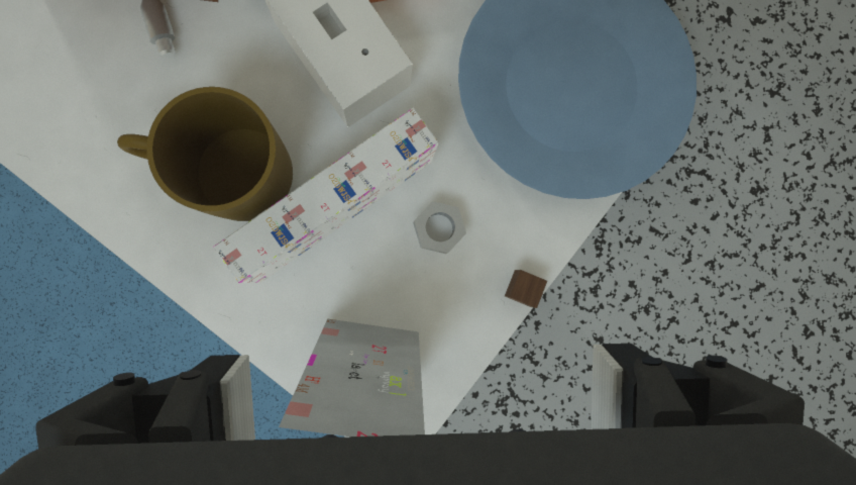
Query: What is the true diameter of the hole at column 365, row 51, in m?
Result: 0.006 meters
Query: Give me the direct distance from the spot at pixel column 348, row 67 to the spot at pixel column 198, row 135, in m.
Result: 0.132 meters
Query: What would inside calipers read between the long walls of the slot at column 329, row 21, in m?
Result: 0.014 meters
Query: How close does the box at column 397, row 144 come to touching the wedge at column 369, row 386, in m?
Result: 0.056 meters
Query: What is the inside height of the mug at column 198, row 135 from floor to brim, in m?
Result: 0.096 meters
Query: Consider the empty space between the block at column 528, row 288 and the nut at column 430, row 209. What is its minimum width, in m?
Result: 0.053 meters
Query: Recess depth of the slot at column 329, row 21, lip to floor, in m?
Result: 0.021 meters
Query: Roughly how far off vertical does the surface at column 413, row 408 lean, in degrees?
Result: 13 deg
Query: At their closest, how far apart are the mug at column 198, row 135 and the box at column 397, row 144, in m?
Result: 0.009 meters
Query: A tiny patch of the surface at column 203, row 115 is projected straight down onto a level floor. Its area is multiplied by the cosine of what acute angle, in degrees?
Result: 89 deg
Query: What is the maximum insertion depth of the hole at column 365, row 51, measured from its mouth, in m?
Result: 0.010 meters
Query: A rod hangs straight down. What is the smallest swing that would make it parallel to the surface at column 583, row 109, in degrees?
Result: 90 deg
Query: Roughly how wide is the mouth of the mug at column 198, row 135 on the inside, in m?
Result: 0.078 meters
